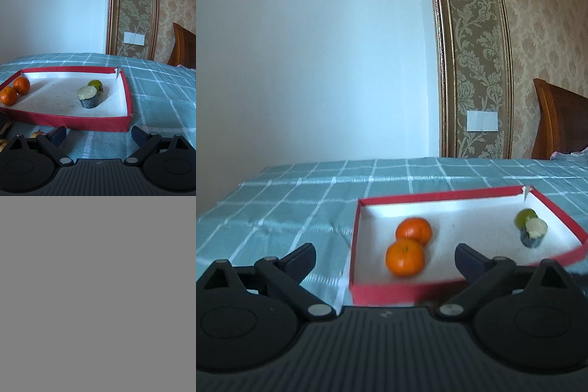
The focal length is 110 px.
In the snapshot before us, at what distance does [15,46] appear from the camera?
68.3cm

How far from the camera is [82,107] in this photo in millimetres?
212

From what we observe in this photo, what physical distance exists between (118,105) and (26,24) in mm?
929

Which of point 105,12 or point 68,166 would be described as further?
point 105,12

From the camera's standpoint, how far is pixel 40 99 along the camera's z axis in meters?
0.224

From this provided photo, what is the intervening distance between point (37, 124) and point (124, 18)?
81.4 cm

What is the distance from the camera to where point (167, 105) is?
0.227 metres

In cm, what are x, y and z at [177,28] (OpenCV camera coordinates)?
(70.6, -62.5, 67.5)

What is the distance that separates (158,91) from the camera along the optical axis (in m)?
0.279

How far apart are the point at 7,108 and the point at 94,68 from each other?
232mm

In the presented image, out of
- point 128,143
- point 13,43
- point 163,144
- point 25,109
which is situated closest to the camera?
point 163,144

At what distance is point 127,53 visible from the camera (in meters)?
0.785

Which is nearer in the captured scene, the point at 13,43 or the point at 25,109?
the point at 25,109

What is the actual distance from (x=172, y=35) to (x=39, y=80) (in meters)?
1.120

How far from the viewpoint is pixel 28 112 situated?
0.480 ft

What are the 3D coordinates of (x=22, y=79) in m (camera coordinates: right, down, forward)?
(-0.175, -0.043, 0.218)

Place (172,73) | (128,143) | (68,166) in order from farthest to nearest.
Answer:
1. (172,73)
2. (128,143)
3. (68,166)

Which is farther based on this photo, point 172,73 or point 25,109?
point 172,73

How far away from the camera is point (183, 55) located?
74.1 centimetres

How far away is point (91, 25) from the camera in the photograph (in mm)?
719

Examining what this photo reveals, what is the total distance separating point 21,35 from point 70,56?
0.586m

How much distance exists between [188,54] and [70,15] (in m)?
1.083

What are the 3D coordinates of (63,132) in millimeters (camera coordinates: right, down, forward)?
(-39, 39, 120)
